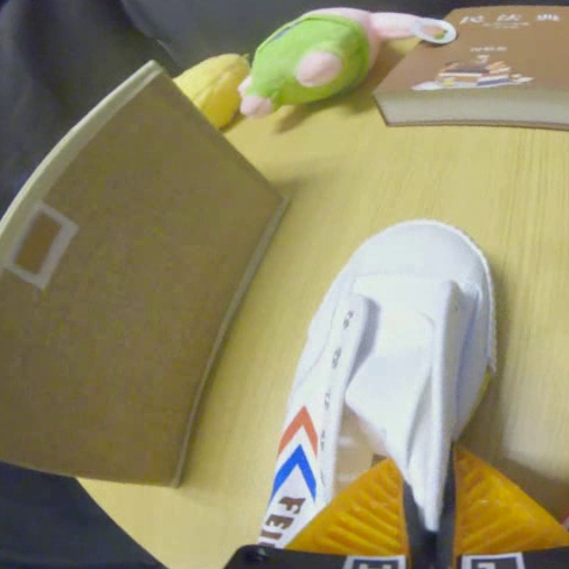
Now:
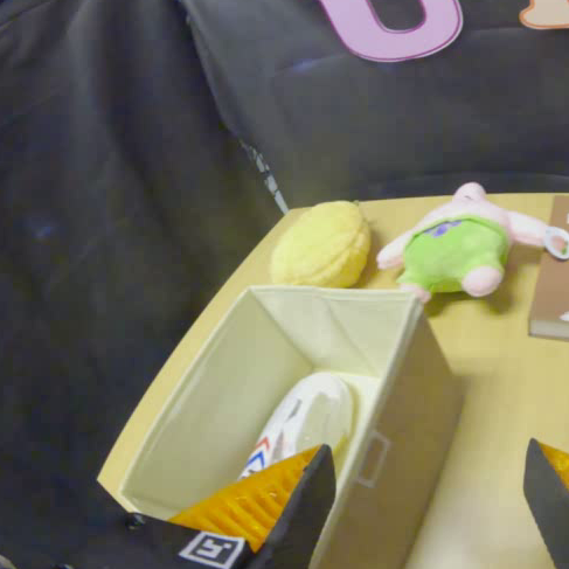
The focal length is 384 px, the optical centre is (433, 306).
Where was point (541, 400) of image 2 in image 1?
[384, 195]
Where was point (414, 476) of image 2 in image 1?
[164, 301]
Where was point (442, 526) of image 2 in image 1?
[235, 390]
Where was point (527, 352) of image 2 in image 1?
[380, 143]
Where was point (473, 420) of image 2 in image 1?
[294, 237]
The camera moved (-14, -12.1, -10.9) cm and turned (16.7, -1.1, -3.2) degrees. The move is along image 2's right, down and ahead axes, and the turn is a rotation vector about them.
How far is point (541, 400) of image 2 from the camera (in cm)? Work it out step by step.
In image 1: (384, 195)
Lens distortion: too large to triangulate
Estimated depth ≈ 37.8 cm
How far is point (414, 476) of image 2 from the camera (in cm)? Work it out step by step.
In image 1: (164, 301)
Lens distortion: too large to triangulate
Estimated depth ≈ 29.3 cm
